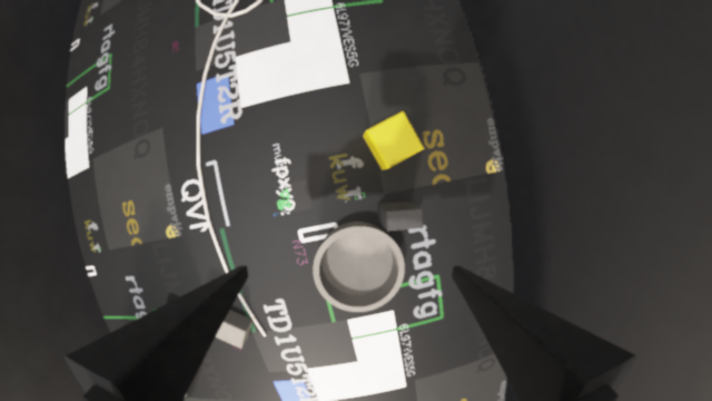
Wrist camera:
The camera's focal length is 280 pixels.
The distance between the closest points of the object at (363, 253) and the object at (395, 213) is 4 millimetres.
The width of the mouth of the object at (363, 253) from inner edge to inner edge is 65 millimetres.
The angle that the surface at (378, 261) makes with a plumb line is 90°.
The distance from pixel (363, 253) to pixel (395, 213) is 63 millimetres.
